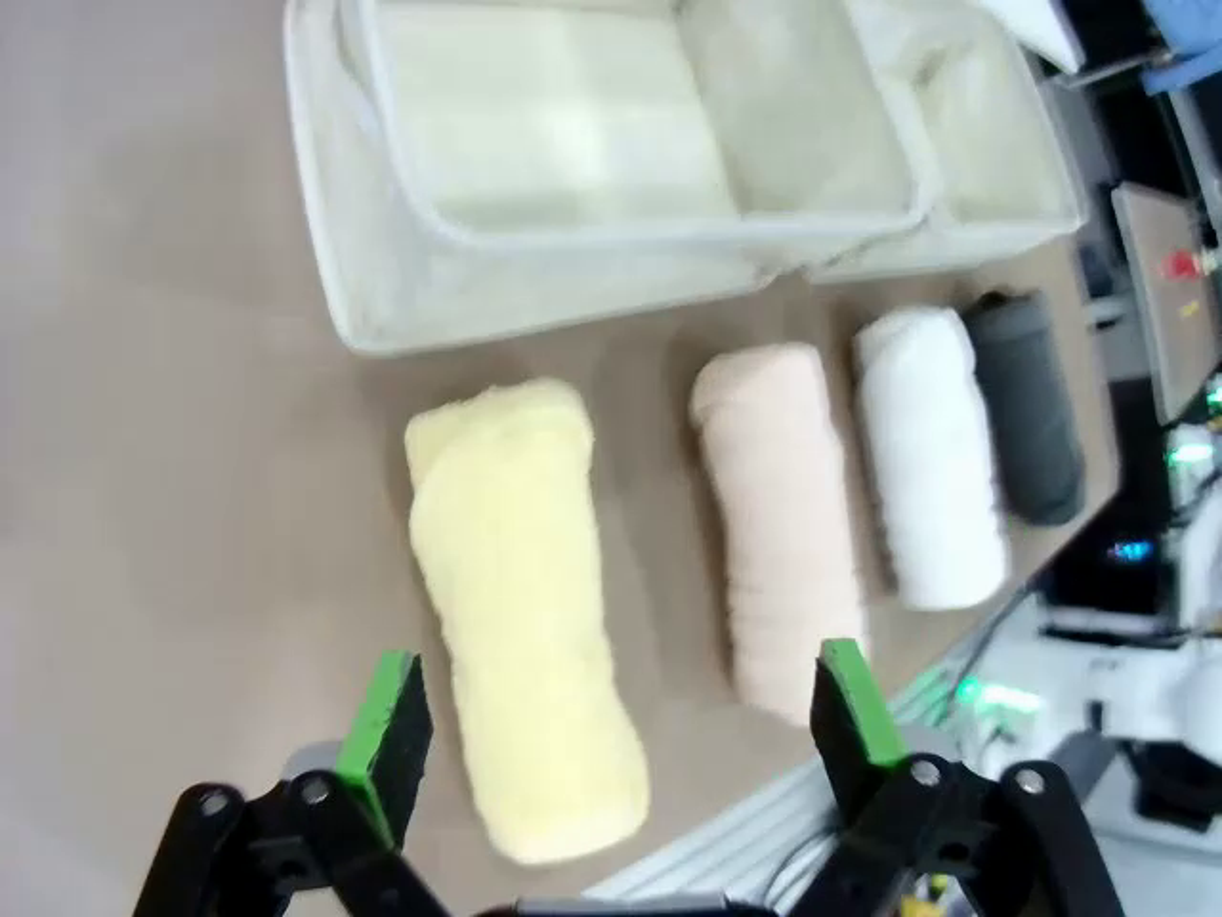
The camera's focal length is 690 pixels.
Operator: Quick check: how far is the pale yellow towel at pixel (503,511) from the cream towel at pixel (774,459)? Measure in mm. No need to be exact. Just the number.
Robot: 153
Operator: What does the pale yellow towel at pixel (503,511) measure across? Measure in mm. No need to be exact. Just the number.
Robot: 69
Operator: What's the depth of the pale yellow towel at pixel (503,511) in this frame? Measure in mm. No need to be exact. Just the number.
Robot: 272
